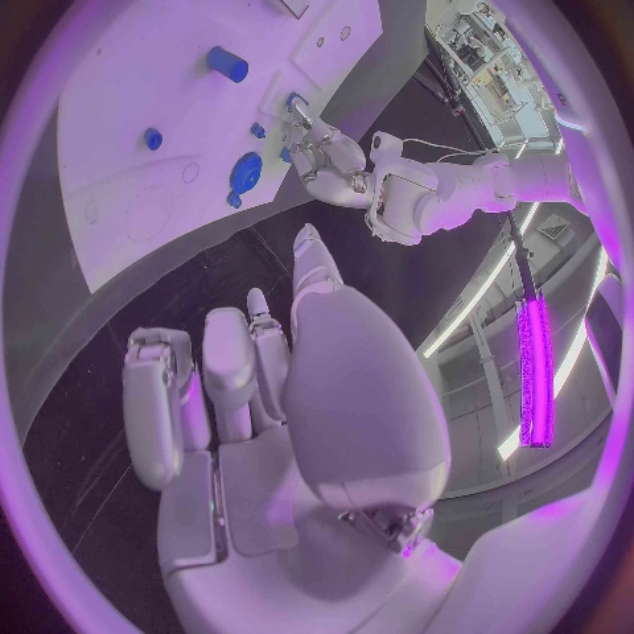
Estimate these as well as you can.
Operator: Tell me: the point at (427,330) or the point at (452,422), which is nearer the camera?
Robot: The point at (427,330)
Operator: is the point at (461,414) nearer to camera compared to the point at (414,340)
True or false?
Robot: False
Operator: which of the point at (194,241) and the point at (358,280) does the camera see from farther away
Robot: The point at (358,280)
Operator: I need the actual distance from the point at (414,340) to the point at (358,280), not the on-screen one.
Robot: About 56.6 cm
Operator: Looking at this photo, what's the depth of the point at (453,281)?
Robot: About 101.1 cm
